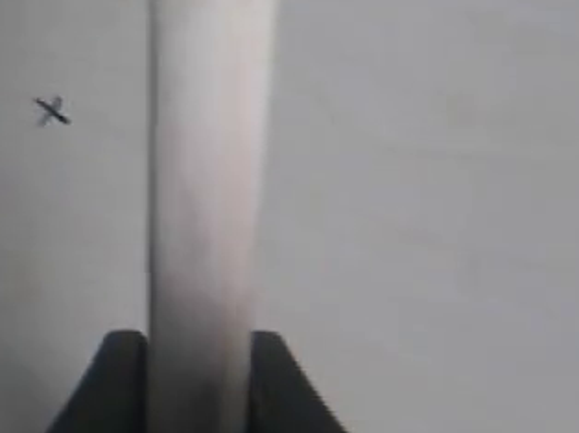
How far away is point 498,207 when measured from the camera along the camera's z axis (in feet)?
0.644

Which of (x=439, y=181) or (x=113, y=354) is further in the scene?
(x=439, y=181)

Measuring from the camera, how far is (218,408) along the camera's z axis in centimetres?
9.1

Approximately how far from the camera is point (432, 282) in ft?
0.669

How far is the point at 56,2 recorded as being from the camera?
0.217 metres

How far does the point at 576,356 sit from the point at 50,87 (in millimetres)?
135

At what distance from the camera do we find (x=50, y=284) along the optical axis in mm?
235

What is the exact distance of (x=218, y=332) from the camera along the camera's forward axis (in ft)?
0.286

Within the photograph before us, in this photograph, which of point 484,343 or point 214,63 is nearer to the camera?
point 214,63

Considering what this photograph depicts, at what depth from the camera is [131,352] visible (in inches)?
4.27

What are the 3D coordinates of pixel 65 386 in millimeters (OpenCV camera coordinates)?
(-59, 45, 241)

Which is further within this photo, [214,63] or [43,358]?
[43,358]

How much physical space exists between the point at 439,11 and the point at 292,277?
0.068m

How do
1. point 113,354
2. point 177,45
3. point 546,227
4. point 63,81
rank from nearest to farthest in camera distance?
1. point 177,45
2. point 113,354
3. point 546,227
4. point 63,81

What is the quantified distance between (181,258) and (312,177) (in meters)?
0.125

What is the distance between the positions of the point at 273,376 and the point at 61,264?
14.0 centimetres

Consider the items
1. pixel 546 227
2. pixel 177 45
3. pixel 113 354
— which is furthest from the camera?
pixel 546 227

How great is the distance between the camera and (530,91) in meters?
0.190

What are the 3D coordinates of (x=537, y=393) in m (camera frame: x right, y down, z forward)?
(0.051, 0.037, 0.202)

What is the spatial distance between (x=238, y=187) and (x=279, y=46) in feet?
0.415

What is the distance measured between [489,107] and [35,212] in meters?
0.116

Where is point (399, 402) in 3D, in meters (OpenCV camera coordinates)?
(0.024, 0.041, 0.212)

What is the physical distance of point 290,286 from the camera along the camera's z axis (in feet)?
0.702
